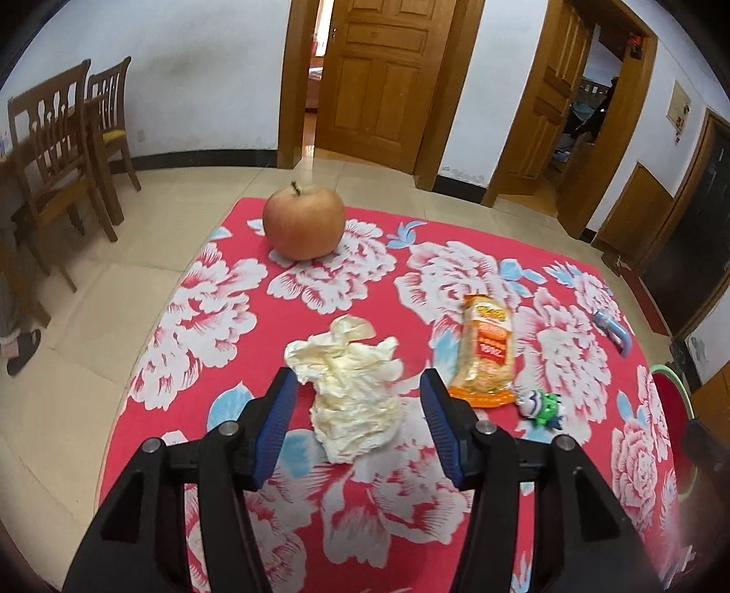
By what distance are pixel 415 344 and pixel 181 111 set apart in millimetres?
2010

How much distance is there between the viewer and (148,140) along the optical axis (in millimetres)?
1317

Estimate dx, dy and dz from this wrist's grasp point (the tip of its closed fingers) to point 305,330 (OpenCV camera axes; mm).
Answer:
(-40, -14, 64)

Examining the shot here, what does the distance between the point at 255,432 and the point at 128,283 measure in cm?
121.9

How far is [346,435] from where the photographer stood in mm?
126

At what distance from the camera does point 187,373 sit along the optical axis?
0.154 meters

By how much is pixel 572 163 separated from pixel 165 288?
3.720 metres

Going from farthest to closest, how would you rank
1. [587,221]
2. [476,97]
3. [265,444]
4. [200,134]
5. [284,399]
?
[587,221] → [200,134] → [476,97] → [284,399] → [265,444]

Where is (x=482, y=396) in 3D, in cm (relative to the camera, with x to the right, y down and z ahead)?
(8.0, 6.3, 16.8)

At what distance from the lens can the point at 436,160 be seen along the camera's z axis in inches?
59.11

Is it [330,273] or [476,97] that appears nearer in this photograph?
[330,273]

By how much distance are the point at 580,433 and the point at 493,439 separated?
0.183 metres

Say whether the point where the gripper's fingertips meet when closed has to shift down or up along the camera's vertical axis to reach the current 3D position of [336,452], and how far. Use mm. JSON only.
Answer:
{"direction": "down", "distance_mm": 40}

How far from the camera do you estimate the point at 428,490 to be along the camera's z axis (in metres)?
0.132

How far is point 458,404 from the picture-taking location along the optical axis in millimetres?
91

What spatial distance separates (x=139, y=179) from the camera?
139.2cm

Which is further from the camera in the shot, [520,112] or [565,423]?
[520,112]

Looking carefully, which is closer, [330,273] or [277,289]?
[277,289]

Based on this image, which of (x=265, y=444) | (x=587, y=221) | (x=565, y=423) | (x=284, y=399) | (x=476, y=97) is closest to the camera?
(x=265, y=444)

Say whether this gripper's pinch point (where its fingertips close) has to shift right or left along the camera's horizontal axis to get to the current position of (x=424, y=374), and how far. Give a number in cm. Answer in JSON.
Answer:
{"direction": "right", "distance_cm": 2.7}

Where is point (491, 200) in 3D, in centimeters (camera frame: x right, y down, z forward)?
(86.0, -68.1, 165.3)

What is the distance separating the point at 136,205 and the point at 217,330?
1.709 metres

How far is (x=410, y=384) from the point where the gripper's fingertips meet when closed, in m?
0.061

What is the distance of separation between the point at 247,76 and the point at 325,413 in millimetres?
1771

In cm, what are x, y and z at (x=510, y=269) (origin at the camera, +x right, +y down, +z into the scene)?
(16.8, -3.7, 28.8)

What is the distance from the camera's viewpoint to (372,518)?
118 mm

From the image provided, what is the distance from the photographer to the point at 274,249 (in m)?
0.248
